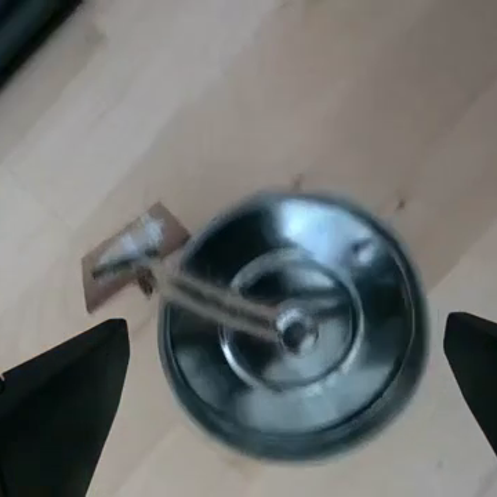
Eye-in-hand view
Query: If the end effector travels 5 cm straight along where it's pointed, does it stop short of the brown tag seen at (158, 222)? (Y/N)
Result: Y
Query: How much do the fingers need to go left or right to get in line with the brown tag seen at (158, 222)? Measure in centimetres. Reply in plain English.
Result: Taken left-right from the claw, the brown tag seen at (158, 222) is located 4.9 cm left.
